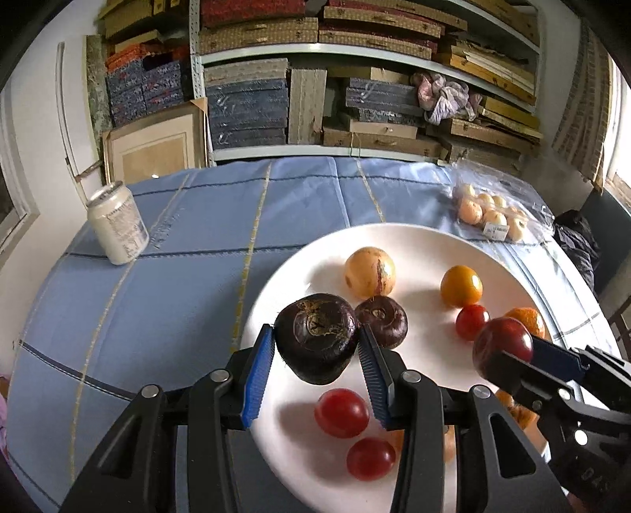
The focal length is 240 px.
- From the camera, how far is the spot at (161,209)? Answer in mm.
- Maybe 313 millimeters.
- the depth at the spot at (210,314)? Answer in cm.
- Roughly 19.5 centimeters.
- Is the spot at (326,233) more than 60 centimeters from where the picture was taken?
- nope
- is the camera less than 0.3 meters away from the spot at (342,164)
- nope
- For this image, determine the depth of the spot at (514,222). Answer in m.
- Roughly 0.275 meters.
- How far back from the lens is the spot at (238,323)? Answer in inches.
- It's 7.5 inches away.
